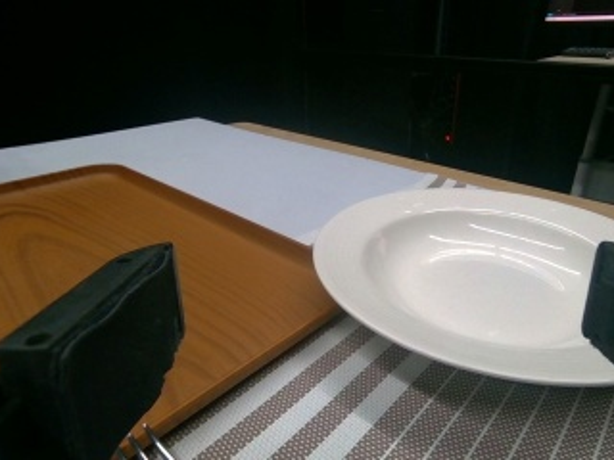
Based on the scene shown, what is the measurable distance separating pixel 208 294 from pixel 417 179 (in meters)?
0.292

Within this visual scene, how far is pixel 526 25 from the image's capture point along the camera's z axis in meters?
1.244

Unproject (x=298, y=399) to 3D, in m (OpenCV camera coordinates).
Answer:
(-0.004, 0.078, 0.192)

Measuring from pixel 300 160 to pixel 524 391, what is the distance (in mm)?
405

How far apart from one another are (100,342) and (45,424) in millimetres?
12

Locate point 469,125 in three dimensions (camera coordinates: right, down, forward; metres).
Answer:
(0.704, -0.454, 1.751)

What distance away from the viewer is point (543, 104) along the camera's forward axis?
1.543 m

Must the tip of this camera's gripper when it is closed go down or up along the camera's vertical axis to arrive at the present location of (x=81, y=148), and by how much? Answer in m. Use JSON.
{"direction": "up", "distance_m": 0.119}

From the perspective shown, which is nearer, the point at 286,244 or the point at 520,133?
the point at 286,244

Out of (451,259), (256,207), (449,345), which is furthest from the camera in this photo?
(256,207)

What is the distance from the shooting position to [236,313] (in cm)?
24.9

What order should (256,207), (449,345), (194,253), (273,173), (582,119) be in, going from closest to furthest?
1. (449,345)
2. (194,253)
3. (256,207)
4. (273,173)
5. (582,119)

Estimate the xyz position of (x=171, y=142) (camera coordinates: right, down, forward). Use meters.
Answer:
(-0.194, -0.126, 0.621)

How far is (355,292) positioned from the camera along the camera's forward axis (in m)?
0.216

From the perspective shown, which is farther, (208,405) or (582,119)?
(582,119)

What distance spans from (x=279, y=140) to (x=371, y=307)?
46.2cm

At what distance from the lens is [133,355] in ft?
0.239

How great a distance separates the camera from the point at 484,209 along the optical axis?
31.5 centimetres

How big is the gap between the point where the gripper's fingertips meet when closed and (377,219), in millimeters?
188

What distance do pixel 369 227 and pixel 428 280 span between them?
0.178ft

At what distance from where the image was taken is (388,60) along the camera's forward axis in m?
1.349

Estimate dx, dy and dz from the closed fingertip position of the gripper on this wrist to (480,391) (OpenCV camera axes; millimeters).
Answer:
(63, 70, 78)

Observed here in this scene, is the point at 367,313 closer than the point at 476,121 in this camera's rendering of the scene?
Yes

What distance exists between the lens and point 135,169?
20.21 inches

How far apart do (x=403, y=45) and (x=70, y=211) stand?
4.354 ft

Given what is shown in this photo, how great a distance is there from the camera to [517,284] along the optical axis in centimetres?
25.6

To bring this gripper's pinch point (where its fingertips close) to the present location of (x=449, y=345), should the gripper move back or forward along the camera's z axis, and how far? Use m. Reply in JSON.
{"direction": "forward", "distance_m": 0.068}
